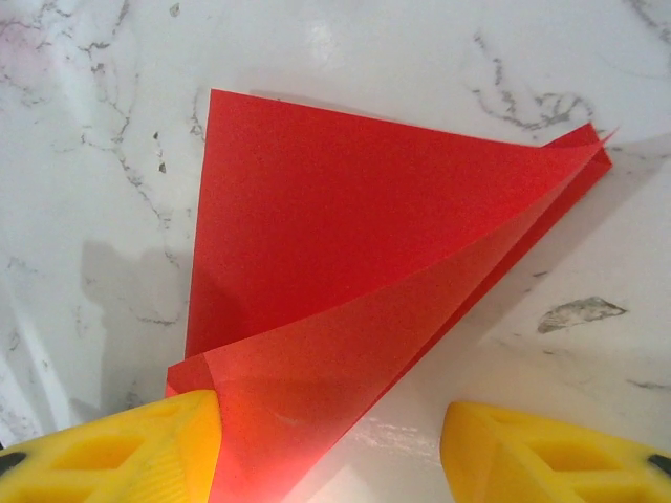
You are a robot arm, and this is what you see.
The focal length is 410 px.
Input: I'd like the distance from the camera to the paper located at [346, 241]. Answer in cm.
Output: 9.4 centimetres.
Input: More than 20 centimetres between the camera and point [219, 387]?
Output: No.
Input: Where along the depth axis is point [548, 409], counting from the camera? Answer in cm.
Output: 8.1 centimetres.
